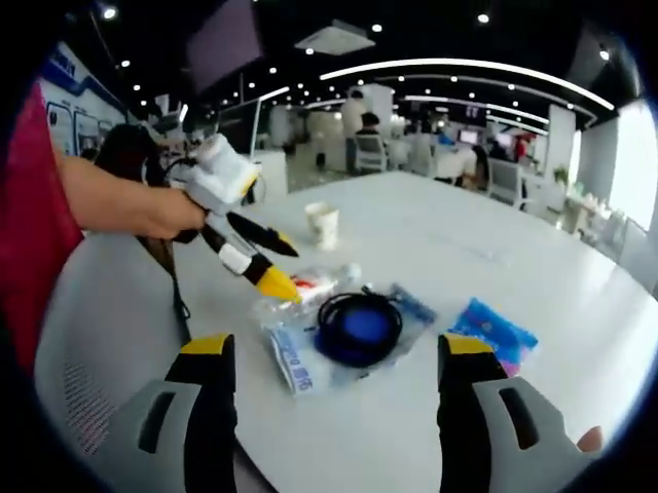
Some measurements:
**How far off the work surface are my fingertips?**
About 0.136 m.

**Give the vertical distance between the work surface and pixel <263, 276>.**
About 0.109 m.

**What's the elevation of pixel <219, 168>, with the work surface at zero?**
About 0.218 m.

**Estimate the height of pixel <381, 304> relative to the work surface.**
About 0.020 m.

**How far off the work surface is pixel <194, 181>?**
About 0.209 m.

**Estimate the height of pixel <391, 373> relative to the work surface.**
About 0.000 m.

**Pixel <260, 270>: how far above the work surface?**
About 0.114 m.

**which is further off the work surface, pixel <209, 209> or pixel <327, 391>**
Pixel <209, 209>.

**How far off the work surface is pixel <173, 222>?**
About 0.172 m.

